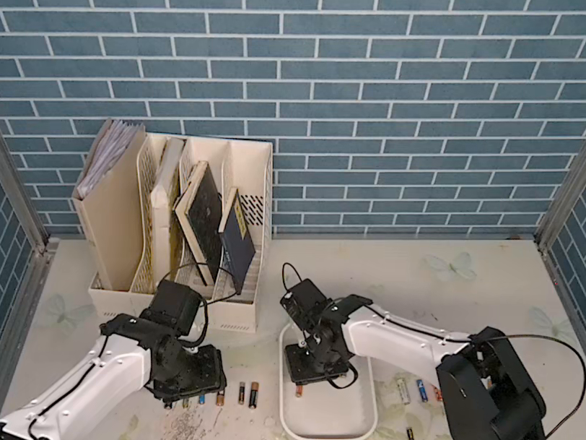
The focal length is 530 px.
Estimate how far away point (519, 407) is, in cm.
58.0
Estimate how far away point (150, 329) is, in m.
0.641
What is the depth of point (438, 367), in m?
0.574
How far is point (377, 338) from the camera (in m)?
0.674
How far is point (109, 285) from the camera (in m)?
1.013
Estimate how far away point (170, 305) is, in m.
0.709
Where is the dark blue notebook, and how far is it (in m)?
(239, 253), 1.118 m
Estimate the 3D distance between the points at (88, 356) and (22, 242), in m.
0.762
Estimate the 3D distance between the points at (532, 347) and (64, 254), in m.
1.030
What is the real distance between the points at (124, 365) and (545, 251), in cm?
109.4
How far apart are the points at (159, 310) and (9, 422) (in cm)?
26.5
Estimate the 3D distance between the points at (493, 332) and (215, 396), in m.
0.536
